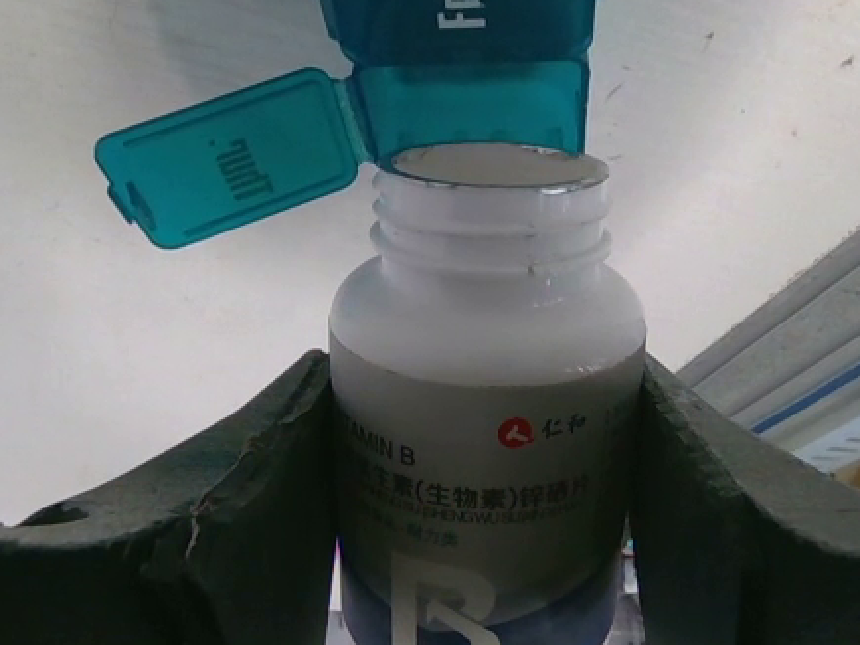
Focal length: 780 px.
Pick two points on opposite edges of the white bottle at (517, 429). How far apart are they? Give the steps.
Real size ~ 4.4 cm
Edges: (339, 429), (631, 429)
Size in the image = 631 - 339 = 292 px
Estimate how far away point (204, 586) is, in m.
0.072
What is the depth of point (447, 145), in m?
0.123
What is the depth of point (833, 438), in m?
0.317
